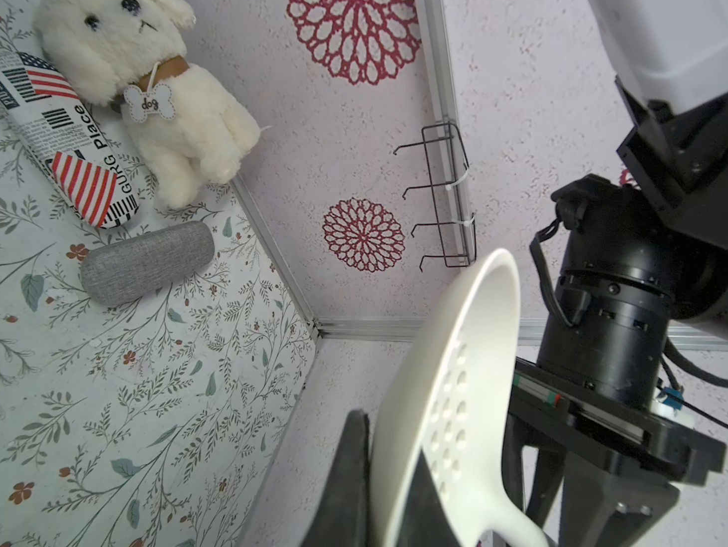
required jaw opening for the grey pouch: 6.1 cm
